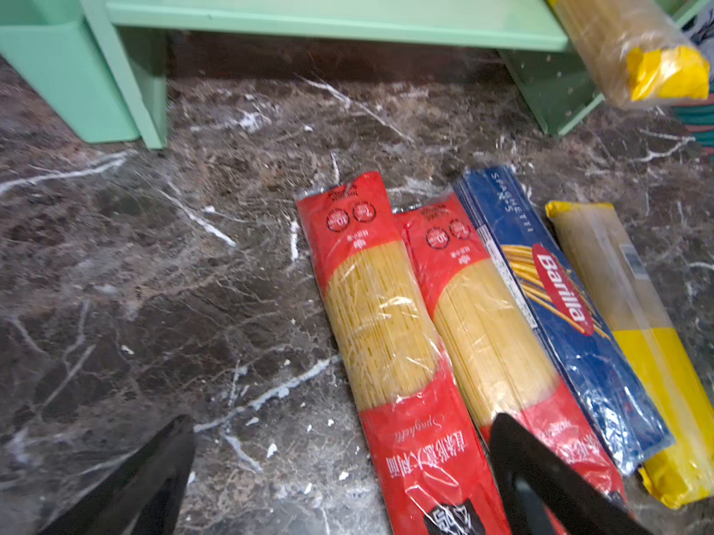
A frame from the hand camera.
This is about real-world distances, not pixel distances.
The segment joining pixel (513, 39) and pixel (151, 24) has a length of 286 millimeters.
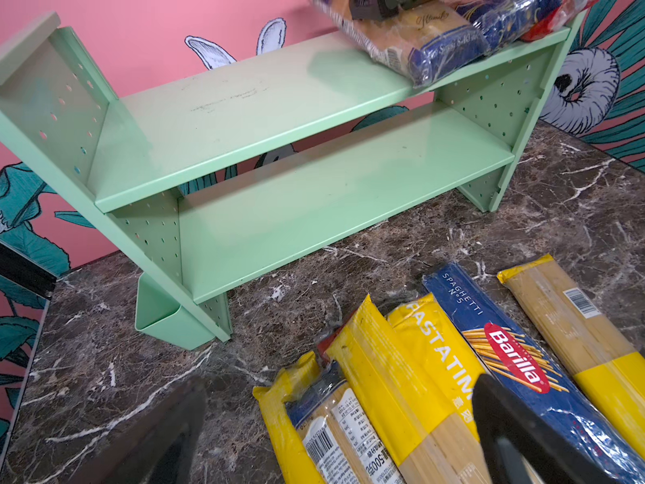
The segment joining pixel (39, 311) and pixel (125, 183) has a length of 573 millimeters.
